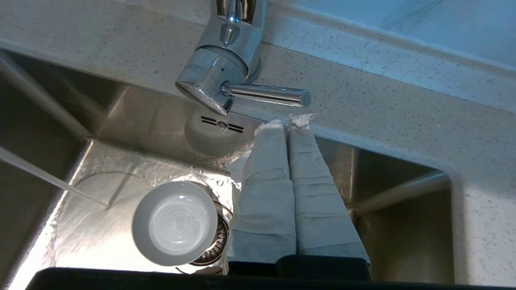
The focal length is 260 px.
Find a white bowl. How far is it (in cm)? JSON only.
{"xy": [174, 218], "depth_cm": 40.8}
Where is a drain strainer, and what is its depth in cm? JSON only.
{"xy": [210, 257], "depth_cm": 39.6}
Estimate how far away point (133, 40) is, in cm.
27.8
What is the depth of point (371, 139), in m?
0.26
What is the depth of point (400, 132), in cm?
26.9
